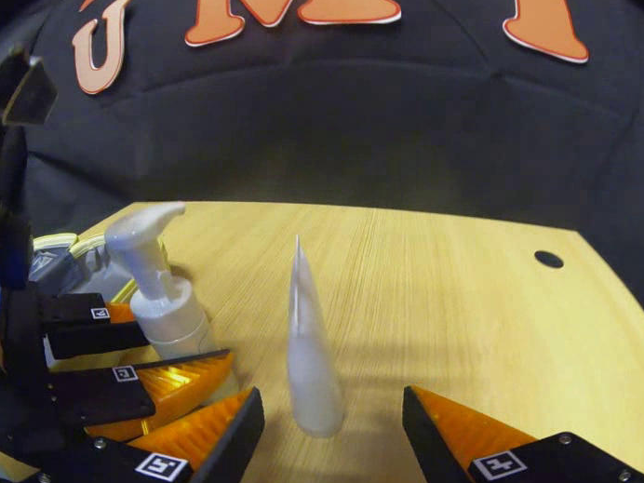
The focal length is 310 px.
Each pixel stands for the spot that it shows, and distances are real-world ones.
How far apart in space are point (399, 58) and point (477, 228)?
13.24 inches

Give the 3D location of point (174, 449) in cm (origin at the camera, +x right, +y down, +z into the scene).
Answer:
(-5.3, 8.0, 7.4)

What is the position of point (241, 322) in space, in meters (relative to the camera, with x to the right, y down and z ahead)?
(-0.086, 0.095, 0.307)

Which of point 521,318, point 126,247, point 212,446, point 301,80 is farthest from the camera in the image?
point 301,80

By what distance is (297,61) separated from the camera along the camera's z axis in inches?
16.48

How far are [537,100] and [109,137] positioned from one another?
35.00 inches

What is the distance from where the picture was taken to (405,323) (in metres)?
0.289

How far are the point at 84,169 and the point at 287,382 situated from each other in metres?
0.794

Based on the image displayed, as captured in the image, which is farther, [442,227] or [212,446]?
[442,227]

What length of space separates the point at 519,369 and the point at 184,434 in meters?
0.272

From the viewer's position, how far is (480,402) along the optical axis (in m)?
0.192

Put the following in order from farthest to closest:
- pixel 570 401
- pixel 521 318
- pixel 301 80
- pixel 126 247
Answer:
pixel 301 80 → pixel 521 318 → pixel 570 401 → pixel 126 247

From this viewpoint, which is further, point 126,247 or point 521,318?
point 521,318

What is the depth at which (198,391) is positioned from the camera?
0.505 feet

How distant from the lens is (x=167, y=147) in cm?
59.0

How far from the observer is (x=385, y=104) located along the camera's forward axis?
1.446 feet

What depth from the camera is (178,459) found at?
0.063 metres

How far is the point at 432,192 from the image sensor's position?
1.724 feet

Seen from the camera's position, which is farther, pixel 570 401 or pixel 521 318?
pixel 521 318

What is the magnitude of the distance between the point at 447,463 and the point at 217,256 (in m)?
0.430

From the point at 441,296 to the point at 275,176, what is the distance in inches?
15.99

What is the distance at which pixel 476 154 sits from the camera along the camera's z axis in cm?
45.5

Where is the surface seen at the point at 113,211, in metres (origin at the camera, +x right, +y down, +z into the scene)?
(-0.564, -0.116, 0.697)
